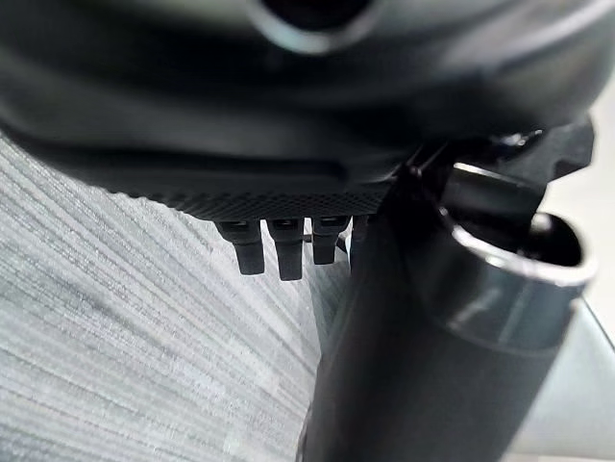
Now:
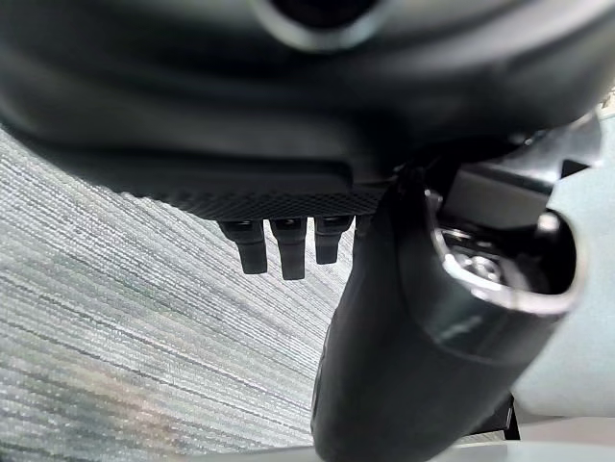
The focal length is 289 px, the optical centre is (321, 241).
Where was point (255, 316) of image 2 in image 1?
[138, 335]
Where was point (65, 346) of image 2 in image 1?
out of view
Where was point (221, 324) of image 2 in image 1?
[98, 342]
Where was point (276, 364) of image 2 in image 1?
[153, 384]
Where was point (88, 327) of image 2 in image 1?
out of view
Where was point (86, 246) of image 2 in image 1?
out of view
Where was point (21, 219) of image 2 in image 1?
out of view
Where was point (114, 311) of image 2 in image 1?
out of view
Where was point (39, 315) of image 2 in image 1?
out of view
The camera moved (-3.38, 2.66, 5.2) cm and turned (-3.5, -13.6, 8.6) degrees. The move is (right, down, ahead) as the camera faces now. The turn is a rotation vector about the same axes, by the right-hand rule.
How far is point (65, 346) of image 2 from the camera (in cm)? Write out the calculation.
Match in image 1: out of view, so can't triangulate
Depth by eye ≈ 20.1 cm
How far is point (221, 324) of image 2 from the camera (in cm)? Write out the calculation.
Match in image 1: (98, 342)
Lens distortion: small
Corrected for the turn = (98, 342) rotated by (3.5, 13.6, -8.6) degrees = (208, 334)
Shift in x = 208 − 221 = -13 px
Pixels from centre = 208 − 321 = -113 px
Depth = (focal length × move right − pixels from centre × move ahead) ÷ shift = (289 × (-3.38) − (-113) × 5.2) ÷ (-13) = (-976.82 − (-587.6)) ÷ (-13) = -389.22 ÷ (-13) = 29.9 cm
